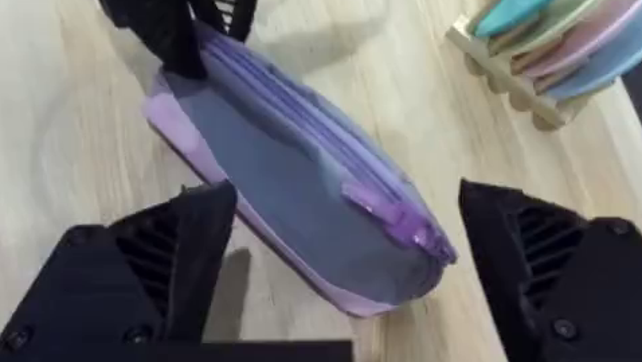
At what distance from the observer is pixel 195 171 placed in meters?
0.345

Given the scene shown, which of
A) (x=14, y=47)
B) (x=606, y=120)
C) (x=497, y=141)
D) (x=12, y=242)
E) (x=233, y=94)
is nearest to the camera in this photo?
(x=233, y=94)

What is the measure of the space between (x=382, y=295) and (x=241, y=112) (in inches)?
5.31

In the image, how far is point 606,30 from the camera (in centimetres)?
31.0

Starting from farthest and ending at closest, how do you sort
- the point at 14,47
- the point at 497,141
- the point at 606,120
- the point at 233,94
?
the point at 606,120, the point at 497,141, the point at 14,47, the point at 233,94

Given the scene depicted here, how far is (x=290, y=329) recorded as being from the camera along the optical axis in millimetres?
333

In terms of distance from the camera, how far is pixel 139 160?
0.339m

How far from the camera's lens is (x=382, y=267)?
0.273 metres

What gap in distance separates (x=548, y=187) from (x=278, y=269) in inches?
9.08

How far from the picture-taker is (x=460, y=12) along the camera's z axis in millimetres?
420

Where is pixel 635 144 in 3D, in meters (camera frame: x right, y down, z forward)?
(0.282, -0.032, 0.426)

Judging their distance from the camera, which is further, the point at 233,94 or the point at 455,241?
the point at 455,241

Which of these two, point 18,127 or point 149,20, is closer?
point 149,20

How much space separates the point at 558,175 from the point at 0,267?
40.6 centimetres

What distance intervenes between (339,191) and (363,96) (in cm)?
14.7

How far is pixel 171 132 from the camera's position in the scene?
0.321 meters

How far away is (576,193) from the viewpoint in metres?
0.402

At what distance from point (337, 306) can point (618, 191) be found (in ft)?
0.874

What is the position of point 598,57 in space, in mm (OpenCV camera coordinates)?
(192, -85, 327)

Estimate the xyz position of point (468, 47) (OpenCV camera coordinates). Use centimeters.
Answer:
(12.4, -11.2, 40.4)

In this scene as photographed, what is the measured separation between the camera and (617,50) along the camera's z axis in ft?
1.039

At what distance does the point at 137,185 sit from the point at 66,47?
110 mm
